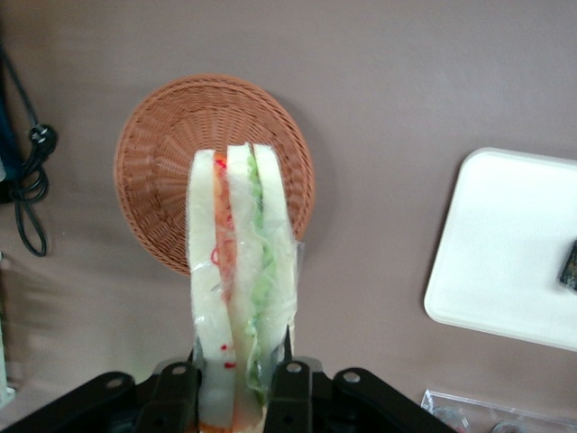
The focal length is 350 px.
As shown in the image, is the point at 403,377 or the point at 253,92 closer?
the point at 253,92

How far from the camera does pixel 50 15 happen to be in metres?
0.520

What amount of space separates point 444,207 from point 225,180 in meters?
0.447

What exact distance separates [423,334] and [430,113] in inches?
13.38

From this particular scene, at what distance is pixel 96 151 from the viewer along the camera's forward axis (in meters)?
0.562

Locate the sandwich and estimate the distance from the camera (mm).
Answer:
(239, 280), 130 mm

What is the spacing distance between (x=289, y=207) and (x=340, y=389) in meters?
0.417

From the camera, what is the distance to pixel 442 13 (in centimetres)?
44.9

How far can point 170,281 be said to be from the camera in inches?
23.67

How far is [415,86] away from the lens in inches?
18.66

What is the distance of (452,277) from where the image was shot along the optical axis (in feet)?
1.726

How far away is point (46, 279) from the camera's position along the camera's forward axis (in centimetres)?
63.7

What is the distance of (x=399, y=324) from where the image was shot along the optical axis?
56.1cm

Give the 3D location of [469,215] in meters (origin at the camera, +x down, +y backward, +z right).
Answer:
(-0.009, -0.501, 0.256)

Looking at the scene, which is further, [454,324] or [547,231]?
[454,324]

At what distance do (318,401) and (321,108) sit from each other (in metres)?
0.450

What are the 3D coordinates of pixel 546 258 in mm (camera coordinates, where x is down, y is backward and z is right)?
(54, -502, 370)

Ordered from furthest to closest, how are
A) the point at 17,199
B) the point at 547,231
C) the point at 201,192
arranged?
the point at 17,199
the point at 547,231
the point at 201,192

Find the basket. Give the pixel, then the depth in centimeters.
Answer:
[163,172], 54.3 centimeters
